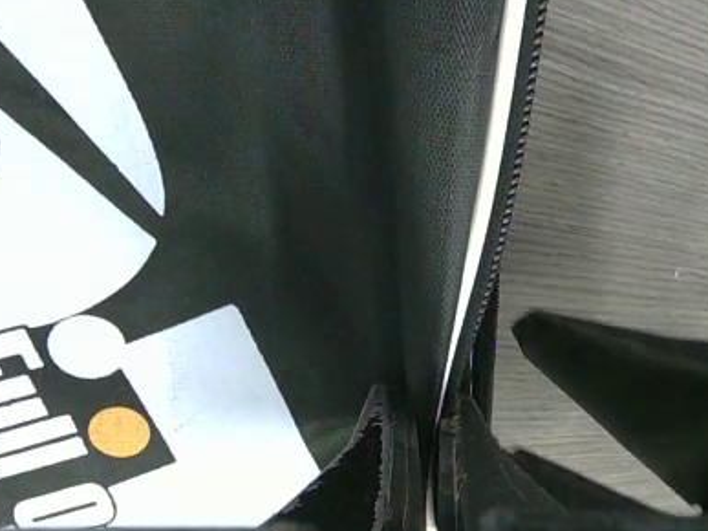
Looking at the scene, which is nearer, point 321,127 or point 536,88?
point 321,127

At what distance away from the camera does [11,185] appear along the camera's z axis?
14.7 centimetres

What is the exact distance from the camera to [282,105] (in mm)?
150

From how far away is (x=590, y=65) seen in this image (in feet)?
0.609

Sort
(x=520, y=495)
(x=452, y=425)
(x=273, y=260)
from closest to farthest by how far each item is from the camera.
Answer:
(x=520, y=495)
(x=452, y=425)
(x=273, y=260)

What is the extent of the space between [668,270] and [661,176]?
0.036 m

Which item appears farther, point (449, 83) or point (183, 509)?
point (183, 509)

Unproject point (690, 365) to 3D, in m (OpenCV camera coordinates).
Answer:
(0.079, 0.023, 0.159)

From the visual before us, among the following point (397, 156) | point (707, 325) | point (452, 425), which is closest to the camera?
point (452, 425)

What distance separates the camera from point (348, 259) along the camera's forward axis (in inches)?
6.40

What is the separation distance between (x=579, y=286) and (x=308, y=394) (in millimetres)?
94

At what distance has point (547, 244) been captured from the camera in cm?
20.6

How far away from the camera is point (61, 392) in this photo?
165 millimetres

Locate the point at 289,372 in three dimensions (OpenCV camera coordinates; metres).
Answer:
(-0.015, 0.026, 0.176)

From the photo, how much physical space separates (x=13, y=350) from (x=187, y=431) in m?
0.042

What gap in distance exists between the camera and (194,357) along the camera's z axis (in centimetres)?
17.0

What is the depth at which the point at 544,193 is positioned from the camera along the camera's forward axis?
7.79 inches

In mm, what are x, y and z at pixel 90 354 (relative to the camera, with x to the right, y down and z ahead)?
(-57, 20, 163)

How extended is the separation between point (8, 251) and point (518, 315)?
0.135 metres

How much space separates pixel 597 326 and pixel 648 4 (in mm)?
85

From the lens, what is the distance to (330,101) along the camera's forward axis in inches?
5.83

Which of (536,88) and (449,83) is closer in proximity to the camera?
(449,83)
